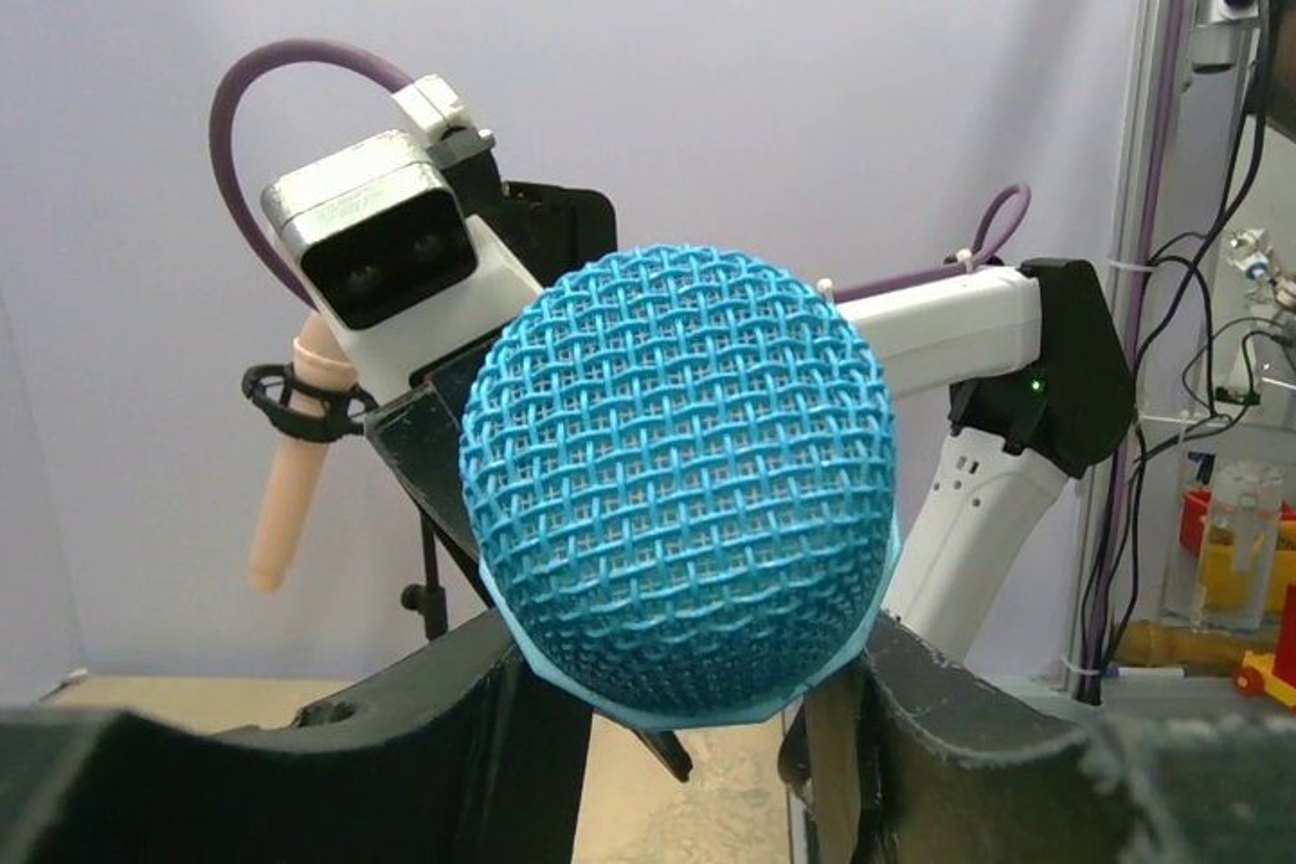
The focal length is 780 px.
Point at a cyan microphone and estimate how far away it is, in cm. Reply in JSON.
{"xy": [679, 441], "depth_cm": 9.1}
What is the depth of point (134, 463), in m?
0.762
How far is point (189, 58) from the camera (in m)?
0.664
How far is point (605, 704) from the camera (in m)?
0.077
